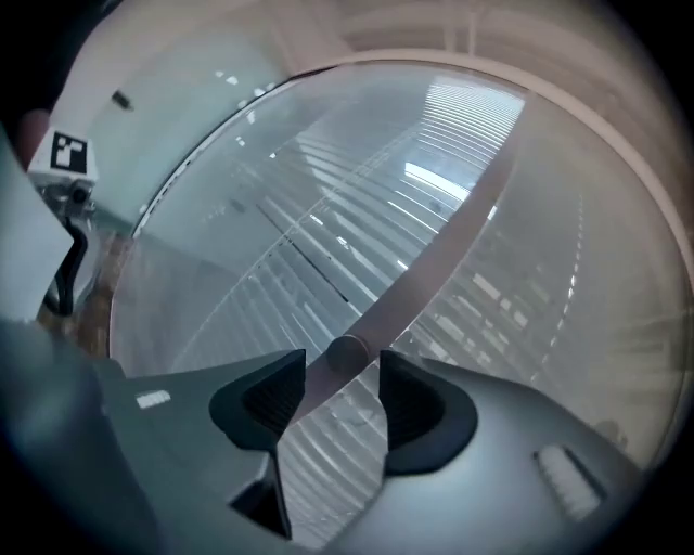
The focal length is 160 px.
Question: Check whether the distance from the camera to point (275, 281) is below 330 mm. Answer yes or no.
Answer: Yes.

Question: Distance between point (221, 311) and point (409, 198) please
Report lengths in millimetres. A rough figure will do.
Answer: About 302 mm.

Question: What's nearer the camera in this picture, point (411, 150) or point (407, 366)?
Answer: Closer: point (407, 366)

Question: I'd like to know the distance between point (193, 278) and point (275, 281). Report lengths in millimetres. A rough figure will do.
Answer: Close to 213 mm.

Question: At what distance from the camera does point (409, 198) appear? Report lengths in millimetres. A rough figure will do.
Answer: Roughly 195 mm.

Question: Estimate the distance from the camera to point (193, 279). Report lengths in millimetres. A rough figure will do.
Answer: About 252 mm.

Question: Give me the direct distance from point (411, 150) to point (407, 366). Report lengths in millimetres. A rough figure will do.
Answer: Roughly 301 mm.

